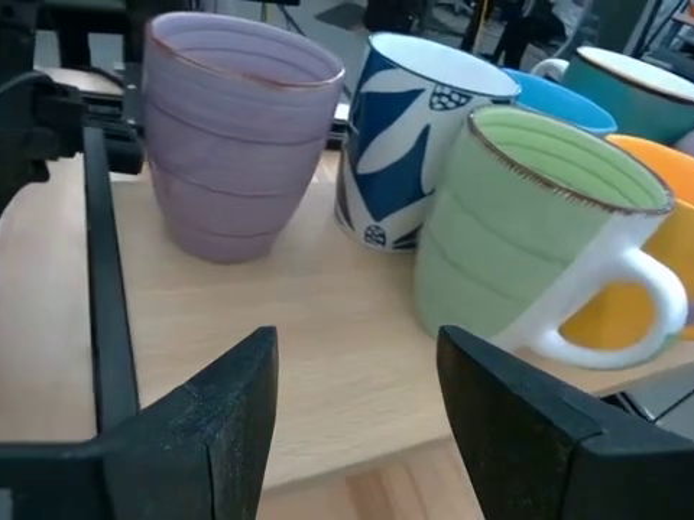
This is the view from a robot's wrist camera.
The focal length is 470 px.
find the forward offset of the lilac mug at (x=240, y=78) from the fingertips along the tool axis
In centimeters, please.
~11.3 centimeters
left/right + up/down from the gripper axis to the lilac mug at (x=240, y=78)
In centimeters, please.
left by 4.3 centimeters / up by 5.9 centimeters
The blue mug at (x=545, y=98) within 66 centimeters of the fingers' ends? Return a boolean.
true
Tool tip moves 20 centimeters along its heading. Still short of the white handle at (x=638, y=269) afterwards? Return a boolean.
false
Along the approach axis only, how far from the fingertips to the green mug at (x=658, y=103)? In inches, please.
~8.5 inches
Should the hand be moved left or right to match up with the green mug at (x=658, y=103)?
right
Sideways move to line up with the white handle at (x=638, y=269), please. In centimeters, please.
right by 11.3 centimeters
